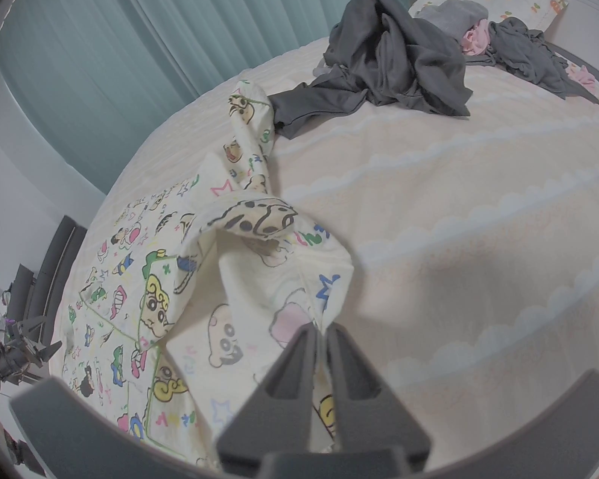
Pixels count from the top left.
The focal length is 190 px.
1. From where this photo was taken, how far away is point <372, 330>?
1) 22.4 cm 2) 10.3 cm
2
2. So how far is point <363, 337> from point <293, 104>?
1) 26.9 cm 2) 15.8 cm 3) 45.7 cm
1
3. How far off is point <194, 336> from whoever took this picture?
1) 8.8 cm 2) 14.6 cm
2
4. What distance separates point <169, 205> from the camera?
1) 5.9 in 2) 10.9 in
2
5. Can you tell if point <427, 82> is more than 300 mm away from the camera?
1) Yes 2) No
2
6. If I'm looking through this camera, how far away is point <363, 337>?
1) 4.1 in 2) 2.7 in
1
